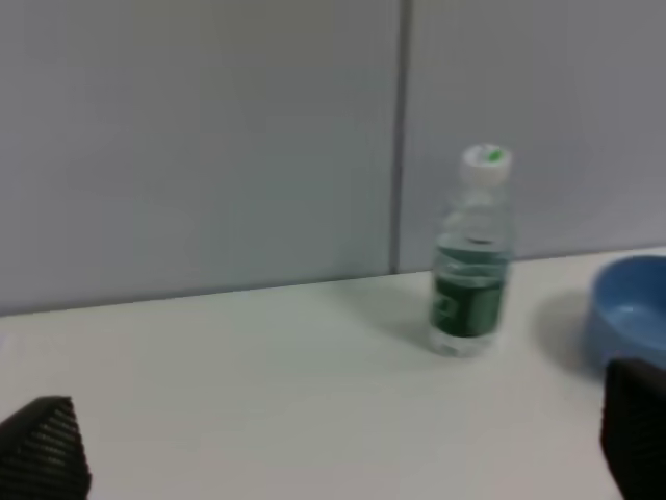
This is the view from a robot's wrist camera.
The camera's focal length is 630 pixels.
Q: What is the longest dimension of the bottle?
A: 0.165 m
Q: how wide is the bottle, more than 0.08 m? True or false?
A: False
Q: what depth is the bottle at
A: 0.458 m
